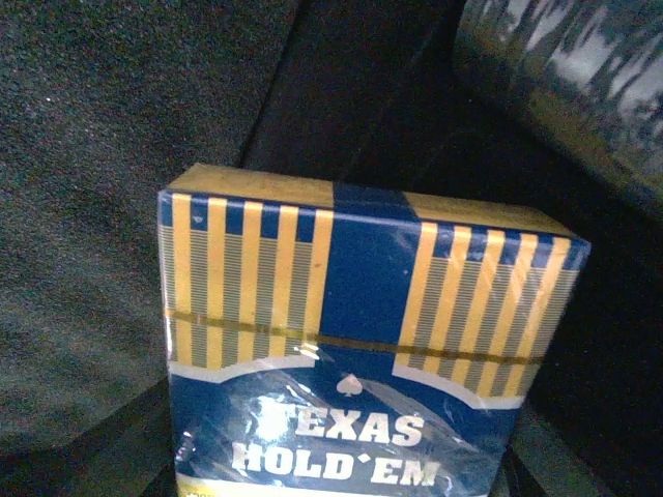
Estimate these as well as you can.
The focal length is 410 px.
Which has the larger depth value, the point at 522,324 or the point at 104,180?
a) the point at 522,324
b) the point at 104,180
b) the point at 104,180
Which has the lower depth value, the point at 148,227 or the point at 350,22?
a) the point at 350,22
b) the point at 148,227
a) the point at 350,22
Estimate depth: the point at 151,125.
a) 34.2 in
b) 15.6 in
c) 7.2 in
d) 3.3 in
d) 3.3 in
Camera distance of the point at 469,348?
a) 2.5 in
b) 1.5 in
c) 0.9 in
a) 2.5 in
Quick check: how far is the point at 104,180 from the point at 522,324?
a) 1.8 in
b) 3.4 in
b) 3.4 in
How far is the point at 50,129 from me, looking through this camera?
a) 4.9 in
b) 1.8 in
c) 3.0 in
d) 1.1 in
c) 3.0 in
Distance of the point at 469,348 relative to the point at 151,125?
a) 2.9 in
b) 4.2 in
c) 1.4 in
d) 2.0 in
a) 2.9 in
